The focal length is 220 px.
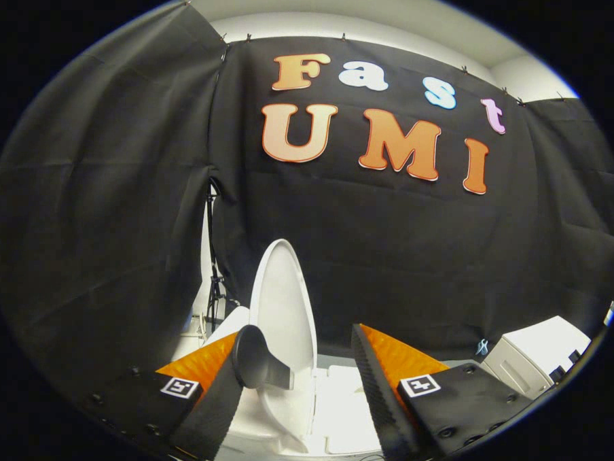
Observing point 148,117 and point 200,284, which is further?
point 200,284

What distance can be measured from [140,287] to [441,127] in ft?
4.81

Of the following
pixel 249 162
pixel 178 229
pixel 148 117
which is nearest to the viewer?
pixel 148 117

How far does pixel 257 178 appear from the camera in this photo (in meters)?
0.94

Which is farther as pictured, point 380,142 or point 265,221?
point 265,221

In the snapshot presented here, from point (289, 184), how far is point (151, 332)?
93.2 centimetres

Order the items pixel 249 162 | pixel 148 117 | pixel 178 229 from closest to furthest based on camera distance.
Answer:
pixel 148 117 < pixel 178 229 < pixel 249 162

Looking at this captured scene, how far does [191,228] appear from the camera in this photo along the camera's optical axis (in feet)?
2.89

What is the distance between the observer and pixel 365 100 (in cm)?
80.9

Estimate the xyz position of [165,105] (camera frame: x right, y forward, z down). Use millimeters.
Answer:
(-550, 602, -573)

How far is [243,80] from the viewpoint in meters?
0.87

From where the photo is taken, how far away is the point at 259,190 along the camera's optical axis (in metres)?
0.95

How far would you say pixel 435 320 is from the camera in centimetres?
93.1

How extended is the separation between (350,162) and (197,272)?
91.2 centimetres

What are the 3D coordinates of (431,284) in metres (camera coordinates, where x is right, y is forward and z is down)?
(0.587, 0.900, 0.283)

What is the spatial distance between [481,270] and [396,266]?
51.0 cm

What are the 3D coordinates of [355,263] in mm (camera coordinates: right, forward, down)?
(209, 928, 161)

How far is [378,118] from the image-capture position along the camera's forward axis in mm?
810

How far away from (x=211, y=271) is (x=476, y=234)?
134.1 cm

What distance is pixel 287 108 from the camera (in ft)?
2.83

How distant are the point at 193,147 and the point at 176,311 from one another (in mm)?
845

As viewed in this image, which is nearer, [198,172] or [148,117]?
[148,117]

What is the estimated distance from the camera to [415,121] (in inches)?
31.32
